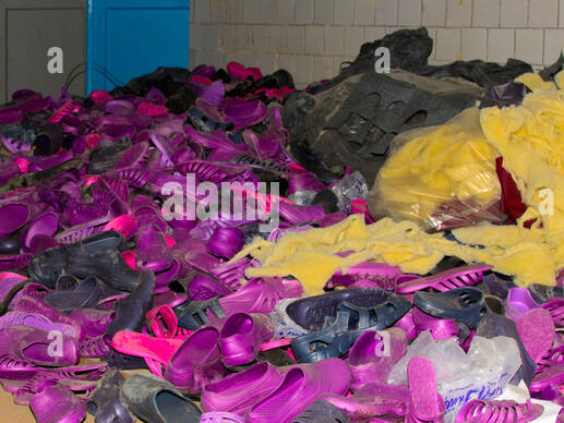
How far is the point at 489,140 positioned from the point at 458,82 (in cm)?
91

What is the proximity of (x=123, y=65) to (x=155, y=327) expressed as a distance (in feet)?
18.0

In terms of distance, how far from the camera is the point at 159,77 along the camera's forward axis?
23.1ft

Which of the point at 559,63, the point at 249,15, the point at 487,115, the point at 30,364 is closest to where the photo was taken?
the point at 30,364

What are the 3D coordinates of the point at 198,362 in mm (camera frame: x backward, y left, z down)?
(-3337, 244, 438)

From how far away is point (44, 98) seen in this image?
274 inches

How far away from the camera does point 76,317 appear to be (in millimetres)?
3801

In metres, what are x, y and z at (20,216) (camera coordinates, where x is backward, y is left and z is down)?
(-4.65, 1.06, 0.02)

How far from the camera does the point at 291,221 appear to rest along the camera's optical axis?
4.54 metres

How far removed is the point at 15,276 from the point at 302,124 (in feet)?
6.09

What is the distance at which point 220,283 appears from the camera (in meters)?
3.96

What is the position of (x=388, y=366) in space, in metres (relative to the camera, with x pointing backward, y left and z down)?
(-3.33, -0.31, 0.45)

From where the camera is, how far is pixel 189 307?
3810 millimetres

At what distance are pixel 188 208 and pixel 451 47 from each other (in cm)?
231

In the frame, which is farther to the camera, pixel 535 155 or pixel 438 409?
pixel 535 155

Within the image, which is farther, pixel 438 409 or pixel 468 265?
pixel 468 265

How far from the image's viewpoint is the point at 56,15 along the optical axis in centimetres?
939

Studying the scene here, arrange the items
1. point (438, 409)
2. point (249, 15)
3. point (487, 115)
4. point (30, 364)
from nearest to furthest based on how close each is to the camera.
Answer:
1. point (438, 409)
2. point (30, 364)
3. point (487, 115)
4. point (249, 15)

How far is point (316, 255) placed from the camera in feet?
13.0

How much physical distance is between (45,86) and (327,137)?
15.6 feet

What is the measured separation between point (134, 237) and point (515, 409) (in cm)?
192

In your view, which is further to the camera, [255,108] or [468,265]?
[255,108]

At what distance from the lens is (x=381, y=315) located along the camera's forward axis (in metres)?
3.56
